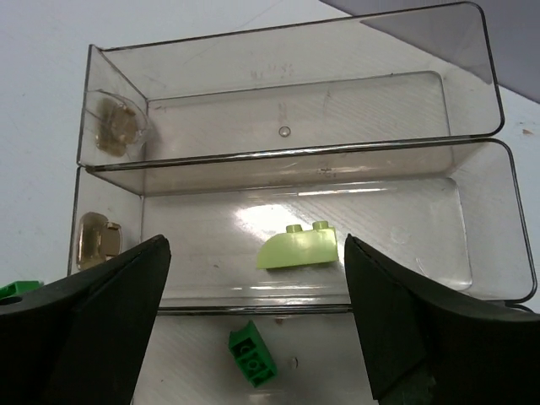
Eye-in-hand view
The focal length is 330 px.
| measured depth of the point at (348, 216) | 8.7in. |
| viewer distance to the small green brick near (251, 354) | 7.7in. |
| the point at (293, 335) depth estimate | 8.4in. |
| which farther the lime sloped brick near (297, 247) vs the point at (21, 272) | The point at (21, 272). |
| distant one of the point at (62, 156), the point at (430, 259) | The point at (62, 156). |
